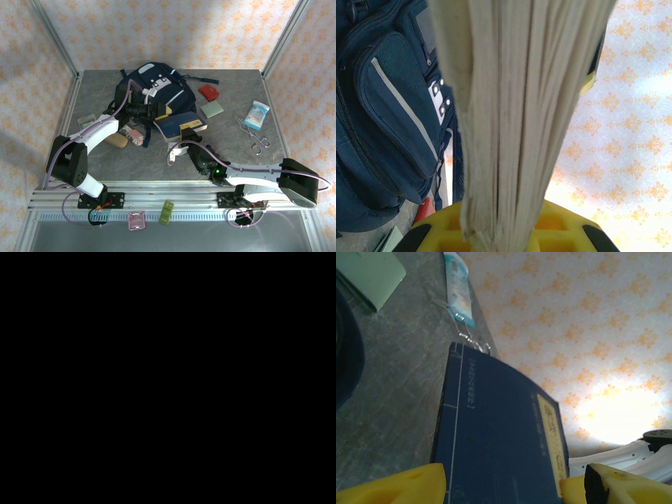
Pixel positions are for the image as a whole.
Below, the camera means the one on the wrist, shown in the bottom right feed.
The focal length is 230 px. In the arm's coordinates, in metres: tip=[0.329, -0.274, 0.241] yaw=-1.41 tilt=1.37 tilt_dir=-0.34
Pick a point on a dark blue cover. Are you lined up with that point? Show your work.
Dark blue cover: pixel (499, 455)
Where the gripper would land, going straight down: (470, 480)
Error right in the picture ≈ 0.020 m
Error up in the picture ≈ 0.017 m
Picture right, in the arm's axes = (cos(yaw), sin(yaw)) = (cos(-1.41), sin(-1.41)) = (0.160, -0.987)
Picture up, in the arm's axes = (-sin(yaw), cos(yaw)) = (0.987, 0.160)
Move = error right × picture right + error up × picture up = 0.020 × (0.160, -0.987) + 0.017 × (0.987, 0.160) = (0.020, -0.017) m
New position = tip + move = (0.329, -0.274) + (0.020, -0.017) = (0.349, -0.291) m
Length of the move = √(0.020² + (-0.017)²) = 0.026 m
Lined up (within 0.02 m)? 0.026 ≥ 0.02, so no
